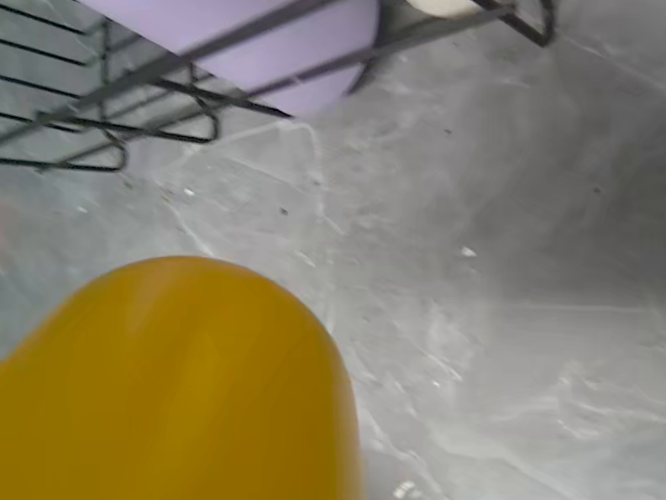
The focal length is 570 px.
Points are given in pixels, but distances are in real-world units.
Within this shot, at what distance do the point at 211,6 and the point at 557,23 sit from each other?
5.85 inches

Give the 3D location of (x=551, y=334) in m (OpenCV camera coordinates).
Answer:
(0.094, 0.034, 0.237)

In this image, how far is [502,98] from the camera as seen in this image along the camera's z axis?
26.5 cm

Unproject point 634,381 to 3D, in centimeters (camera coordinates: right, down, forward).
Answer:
(11.8, 4.8, 21.5)

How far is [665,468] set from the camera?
0.205m

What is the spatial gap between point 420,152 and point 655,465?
0.545 ft

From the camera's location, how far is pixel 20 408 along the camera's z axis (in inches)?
3.00

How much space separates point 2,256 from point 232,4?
46.8 cm

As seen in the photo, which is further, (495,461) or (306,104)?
(306,104)

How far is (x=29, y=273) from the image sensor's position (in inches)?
21.28

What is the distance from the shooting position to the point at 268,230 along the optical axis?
0.349 meters

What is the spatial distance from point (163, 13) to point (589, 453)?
0.765ft

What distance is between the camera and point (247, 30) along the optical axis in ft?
0.666

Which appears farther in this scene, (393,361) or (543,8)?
(393,361)

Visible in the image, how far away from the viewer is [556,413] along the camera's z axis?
23.2cm

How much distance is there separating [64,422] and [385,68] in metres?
0.268

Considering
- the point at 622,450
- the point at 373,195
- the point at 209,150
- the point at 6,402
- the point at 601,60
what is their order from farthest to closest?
1. the point at 209,150
2. the point at 373,195
3. the point at 601,60
4. the point at 622,450
5. the point at 6,402

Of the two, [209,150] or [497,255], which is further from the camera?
[209,150]

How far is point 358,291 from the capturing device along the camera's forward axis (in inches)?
11.91

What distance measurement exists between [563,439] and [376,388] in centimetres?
9.4

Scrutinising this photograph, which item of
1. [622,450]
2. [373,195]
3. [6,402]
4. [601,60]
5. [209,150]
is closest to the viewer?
[6,402]

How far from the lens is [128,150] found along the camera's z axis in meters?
0.457

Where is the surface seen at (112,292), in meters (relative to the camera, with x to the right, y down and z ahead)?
(-0.040, 0.008, 0.105)
